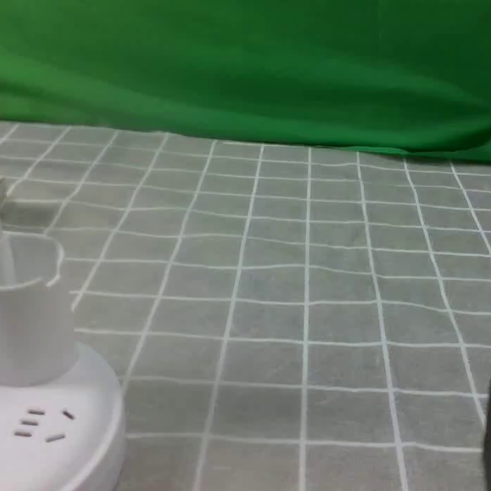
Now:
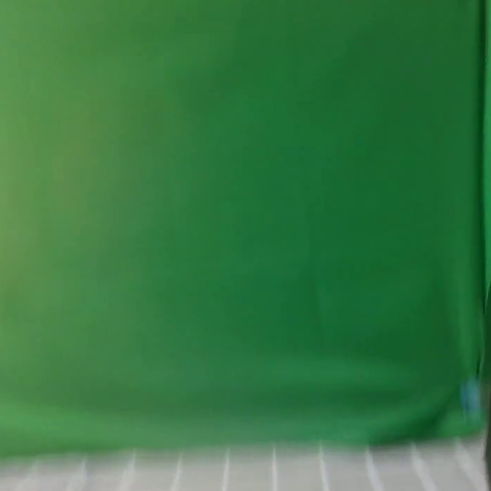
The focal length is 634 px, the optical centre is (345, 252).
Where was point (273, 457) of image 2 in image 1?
[308, 154]
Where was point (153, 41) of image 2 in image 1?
out of view
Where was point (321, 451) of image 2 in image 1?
[357, 155]
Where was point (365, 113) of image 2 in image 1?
out of view
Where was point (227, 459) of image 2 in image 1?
[261, 152]
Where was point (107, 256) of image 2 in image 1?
out of view
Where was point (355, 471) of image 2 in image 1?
[390, 179]
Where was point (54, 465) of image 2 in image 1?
[85, 134]
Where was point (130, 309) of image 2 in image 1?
out of view
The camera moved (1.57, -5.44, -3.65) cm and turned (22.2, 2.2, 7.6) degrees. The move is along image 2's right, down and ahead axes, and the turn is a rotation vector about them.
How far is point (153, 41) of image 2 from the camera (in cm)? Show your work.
Match in image 1: out of view, so can't triangulate
Depth by eye: about 54.7 cm
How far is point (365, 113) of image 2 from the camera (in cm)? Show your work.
Match in image 1: out of view, so can't triangulate
Depth by eye: about 57.5 cm
